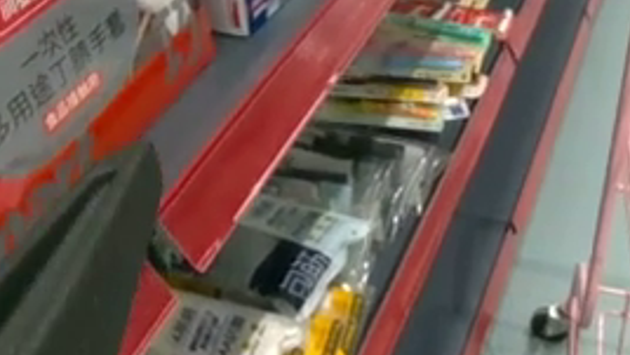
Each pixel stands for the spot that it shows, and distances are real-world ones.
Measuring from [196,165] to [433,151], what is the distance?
24.32 inches

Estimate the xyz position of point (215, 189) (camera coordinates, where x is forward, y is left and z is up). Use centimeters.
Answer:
(39.5, 4.8, -0.7)

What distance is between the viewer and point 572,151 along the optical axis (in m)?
1.72

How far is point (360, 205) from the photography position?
2.902ft

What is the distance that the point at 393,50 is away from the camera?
115.9 centimetres

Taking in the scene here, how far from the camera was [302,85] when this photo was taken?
0.47 m

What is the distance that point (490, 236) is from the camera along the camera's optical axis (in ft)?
4.58

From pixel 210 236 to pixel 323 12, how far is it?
17.8cm

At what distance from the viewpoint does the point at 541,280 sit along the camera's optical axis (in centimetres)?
145.9

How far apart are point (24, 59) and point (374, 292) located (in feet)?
1.88

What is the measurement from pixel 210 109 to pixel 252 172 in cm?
4.0

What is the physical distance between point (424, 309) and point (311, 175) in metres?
0.45

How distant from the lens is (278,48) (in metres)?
0.46

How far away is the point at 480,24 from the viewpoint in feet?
4.06

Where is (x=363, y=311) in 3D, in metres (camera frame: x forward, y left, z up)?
(0.778, -0.050, -0.136)

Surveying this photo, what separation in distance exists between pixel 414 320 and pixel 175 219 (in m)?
0.94

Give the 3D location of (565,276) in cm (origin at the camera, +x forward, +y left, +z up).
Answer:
(146.3, -48.8, -19.4)

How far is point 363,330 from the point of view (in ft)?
2.67
